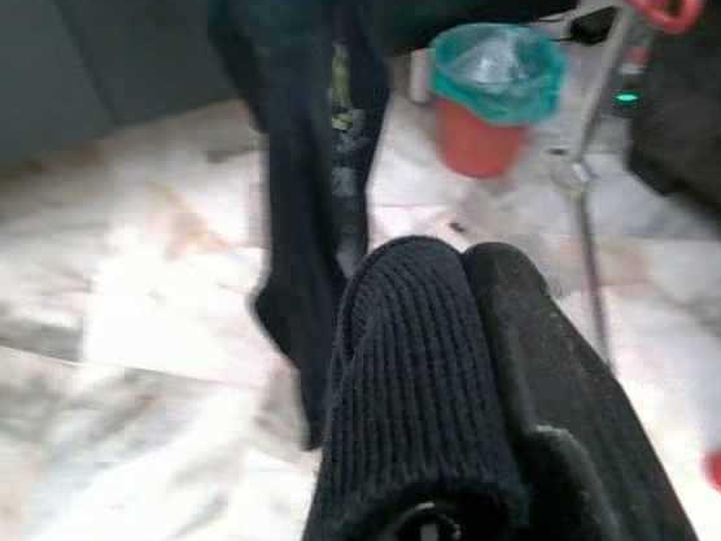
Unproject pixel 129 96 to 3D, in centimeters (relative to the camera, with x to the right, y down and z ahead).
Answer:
(-41.2, -31.1, 94.2)

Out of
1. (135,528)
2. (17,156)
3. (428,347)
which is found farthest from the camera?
(17,156)

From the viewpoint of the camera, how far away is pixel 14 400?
88.9cm

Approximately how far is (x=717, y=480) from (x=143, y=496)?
859mm

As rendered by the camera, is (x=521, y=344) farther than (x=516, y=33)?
No

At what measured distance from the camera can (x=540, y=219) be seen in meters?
1.090

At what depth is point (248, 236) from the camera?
108.5 cm

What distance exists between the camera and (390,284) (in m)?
0.072

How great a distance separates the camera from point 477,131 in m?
1.061

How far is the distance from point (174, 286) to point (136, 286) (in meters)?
0.073

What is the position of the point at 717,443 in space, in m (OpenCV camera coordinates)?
(0.566, 0.273, 0.808)

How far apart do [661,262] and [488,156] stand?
0.408 meters

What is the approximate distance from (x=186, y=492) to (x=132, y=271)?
0.452 m

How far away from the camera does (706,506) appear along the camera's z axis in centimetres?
75.8

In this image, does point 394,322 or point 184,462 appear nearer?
point 394,322

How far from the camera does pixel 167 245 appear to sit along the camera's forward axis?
3.526ft

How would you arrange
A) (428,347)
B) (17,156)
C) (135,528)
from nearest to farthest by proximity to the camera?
(428,347)
(135,528)
(17,156)

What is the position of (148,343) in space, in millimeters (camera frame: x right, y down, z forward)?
(-375, 129, 941)

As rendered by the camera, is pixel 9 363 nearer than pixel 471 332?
No

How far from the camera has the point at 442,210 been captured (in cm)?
111.6

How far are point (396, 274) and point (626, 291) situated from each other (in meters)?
1.034

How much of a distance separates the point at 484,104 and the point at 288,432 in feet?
2.247

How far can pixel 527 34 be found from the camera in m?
1.090
